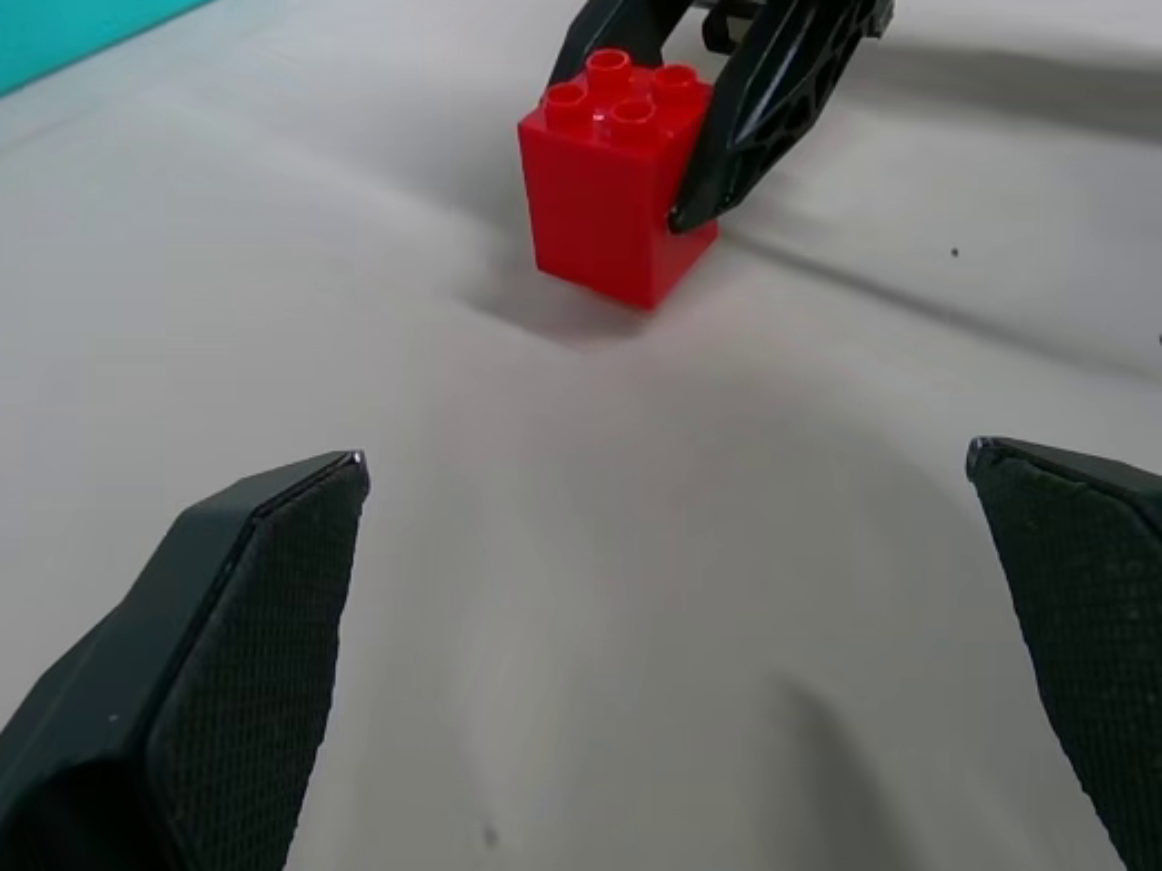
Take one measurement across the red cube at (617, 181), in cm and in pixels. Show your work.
Real size ≈ 5.3 cm
Edge pixels: (611, 47), (623, 302)
Size in the image = sqrt((623 - 611)^2 + (302 - 47)^2) = 255 px
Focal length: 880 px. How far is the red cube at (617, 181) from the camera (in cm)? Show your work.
Depth = focal length * real size / size in the image = 880 * 5.3 / 255 = 18.3 cm
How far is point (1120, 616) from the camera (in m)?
0.07
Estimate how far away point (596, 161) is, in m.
0.17
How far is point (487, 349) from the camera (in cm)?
18.1
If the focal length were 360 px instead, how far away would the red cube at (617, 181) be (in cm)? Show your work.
Depth = focal length * real size / size in the image = 360 * 5.3 / 255 = 7.5 cm
